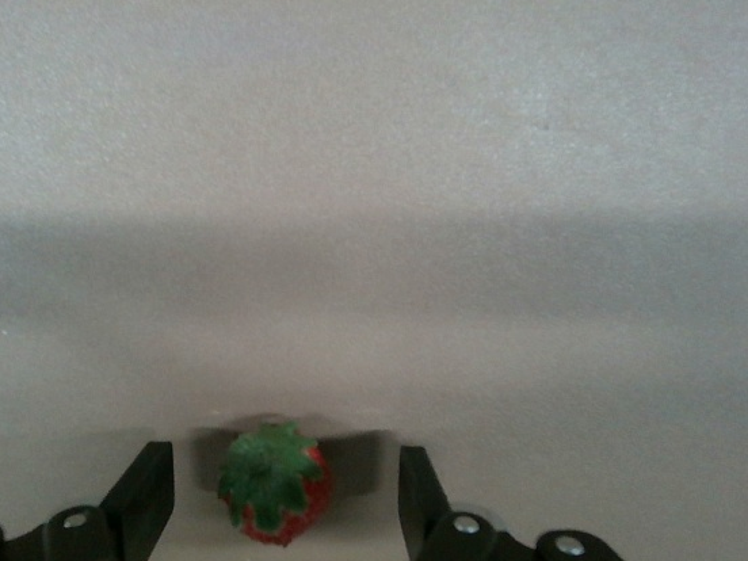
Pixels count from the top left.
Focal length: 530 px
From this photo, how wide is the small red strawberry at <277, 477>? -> 3.2 cm
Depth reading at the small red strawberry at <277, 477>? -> 14.2 cm
